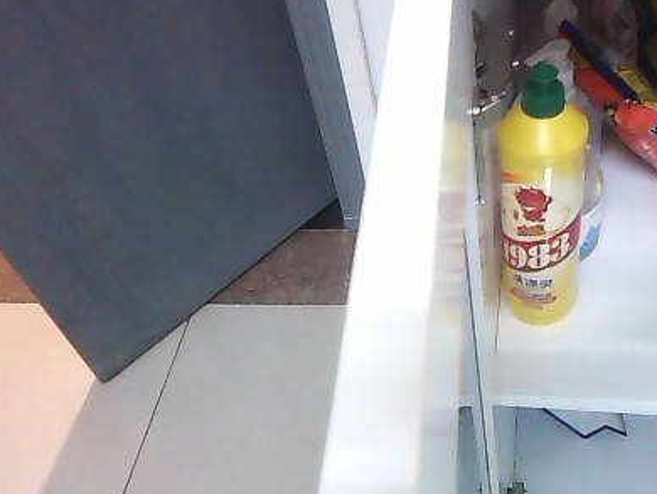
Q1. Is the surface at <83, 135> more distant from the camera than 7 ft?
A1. No.

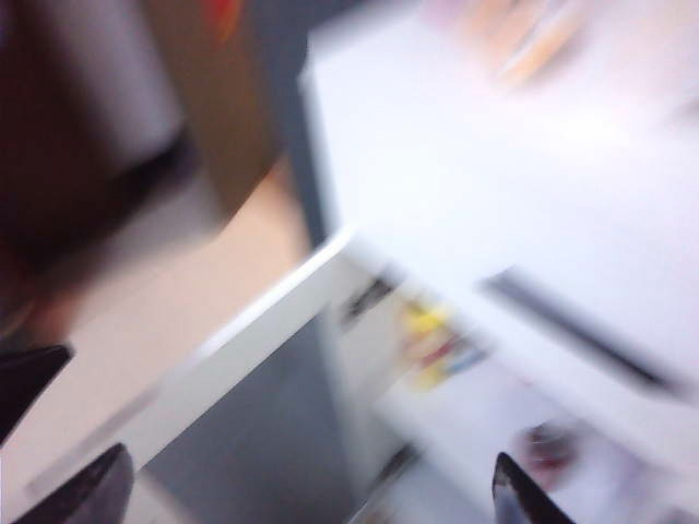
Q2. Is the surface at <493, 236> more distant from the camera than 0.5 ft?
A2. Yes.

